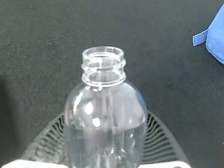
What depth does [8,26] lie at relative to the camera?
311mm

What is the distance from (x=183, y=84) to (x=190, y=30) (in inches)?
3.94

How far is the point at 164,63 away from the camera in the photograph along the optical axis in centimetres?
28.1

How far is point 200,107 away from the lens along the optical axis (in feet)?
0.838

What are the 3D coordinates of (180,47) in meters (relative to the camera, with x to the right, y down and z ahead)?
(0.108, -0.058, 0.290)

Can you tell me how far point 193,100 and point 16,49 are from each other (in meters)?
0.275

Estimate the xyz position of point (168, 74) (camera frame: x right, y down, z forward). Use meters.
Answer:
(0.084, -0.015, 0.274)

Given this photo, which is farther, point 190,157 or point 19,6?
point 19,6

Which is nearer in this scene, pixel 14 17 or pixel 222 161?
pixel 222 161

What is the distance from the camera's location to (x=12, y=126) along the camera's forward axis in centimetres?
24.9

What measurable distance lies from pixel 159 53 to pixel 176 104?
0.276ft

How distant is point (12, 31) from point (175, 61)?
0.864 feet

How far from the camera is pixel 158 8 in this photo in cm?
32.1

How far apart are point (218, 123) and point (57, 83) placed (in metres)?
0.231

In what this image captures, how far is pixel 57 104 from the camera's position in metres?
0.260

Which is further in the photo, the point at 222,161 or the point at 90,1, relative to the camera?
the point at 90,1

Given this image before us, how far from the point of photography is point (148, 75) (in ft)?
0.901

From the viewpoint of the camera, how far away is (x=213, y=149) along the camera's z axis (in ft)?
0.772

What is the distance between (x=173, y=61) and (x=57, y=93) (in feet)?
0.585

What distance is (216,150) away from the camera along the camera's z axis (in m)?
0.235

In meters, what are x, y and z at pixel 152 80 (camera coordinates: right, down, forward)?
(0.059, -0.005, 0.271)
